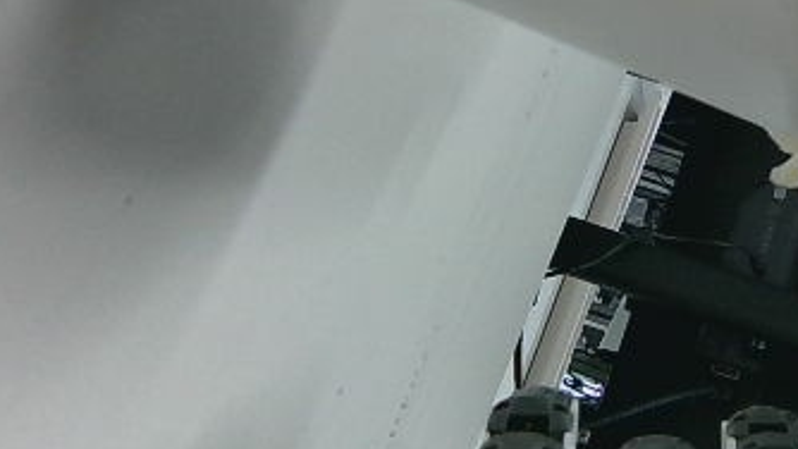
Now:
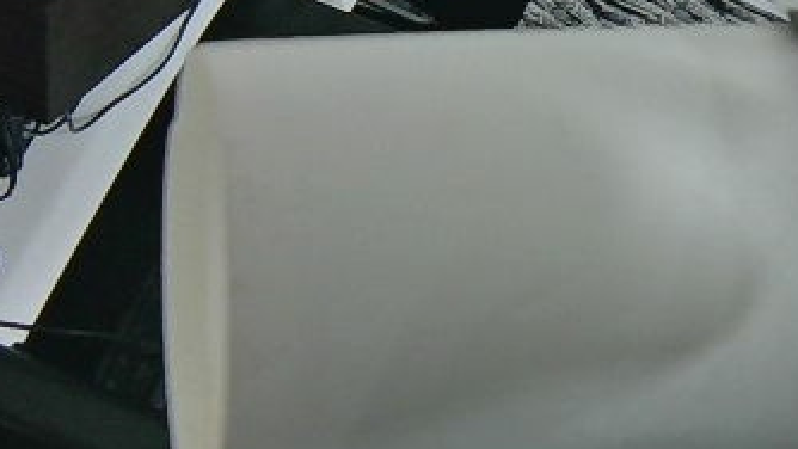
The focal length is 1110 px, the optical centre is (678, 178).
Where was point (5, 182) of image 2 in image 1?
hidden
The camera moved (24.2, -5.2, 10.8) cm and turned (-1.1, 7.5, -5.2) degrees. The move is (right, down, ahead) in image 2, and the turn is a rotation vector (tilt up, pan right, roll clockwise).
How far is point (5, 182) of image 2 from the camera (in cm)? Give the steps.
Match in image 1: hidden, so can't triangulate
Estimated depth ≈ 69.1 cm
